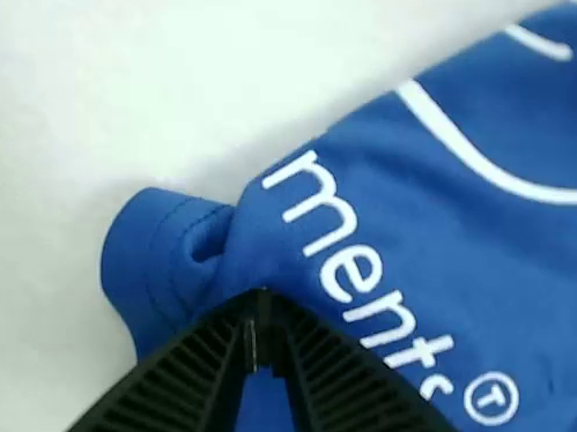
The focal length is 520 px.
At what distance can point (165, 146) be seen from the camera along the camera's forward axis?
132mm

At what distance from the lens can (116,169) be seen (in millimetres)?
132

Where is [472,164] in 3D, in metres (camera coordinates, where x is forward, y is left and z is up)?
(0.134, -0.047, 0.013)

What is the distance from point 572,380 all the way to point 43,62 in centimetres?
16.6

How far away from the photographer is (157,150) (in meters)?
0.13

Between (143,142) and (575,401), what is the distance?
0.473ft

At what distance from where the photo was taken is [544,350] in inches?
5.93

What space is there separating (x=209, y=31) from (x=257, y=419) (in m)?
0.10

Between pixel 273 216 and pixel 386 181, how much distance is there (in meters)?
0.03

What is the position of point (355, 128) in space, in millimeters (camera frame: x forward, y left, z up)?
(134, -17, 22)

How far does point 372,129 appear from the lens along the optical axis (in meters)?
0.13

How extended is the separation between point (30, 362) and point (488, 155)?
13.8 cm

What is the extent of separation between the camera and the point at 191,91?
0.421ft

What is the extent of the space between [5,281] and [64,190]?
3.1 centimetres

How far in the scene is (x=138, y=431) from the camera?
0.09 metres

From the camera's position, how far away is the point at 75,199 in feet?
0.44

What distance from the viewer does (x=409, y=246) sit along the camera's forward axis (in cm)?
13.8

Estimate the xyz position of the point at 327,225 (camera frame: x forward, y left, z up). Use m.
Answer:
(0.137, -0.010, -0.003)
